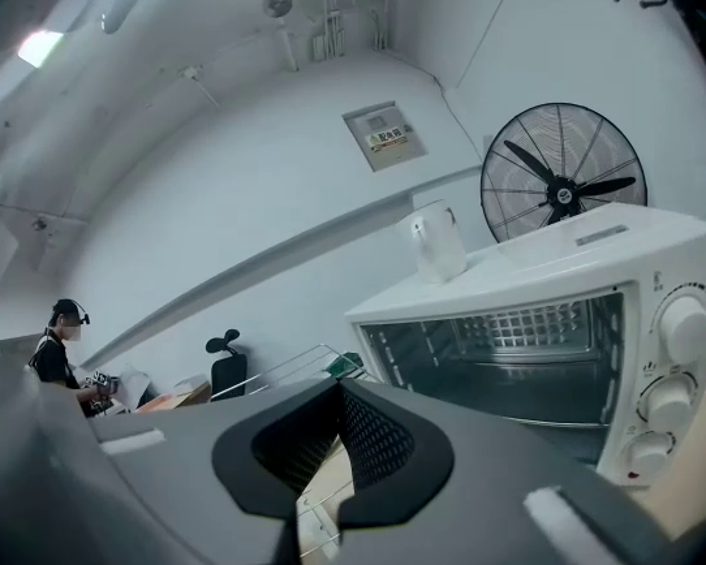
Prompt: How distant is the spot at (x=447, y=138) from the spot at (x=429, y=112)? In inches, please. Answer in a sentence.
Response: Taking depth into account, the spot at (x=429, y=112) and the spot at (x=447, y=138) are 10.6 inches apart.

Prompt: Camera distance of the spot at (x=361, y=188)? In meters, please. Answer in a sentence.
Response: Relative to the camera, the spot at (x=361, y=188) sits at a depth of 1.202 meters.

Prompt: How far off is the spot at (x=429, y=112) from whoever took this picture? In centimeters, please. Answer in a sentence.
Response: Measured from the camera, the spot at (x=429, y=112) is 119.7 centimeters away.

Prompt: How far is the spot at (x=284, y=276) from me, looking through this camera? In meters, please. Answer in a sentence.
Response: In camera coordinates, the spot at (x=284, y=276) has a depth of 1.338 meters.

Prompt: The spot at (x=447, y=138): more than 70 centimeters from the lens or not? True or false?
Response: true

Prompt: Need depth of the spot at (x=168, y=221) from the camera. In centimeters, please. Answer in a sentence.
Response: The distance between the lens and the spot at (x=168, y=221) is 118.0 centimeters.

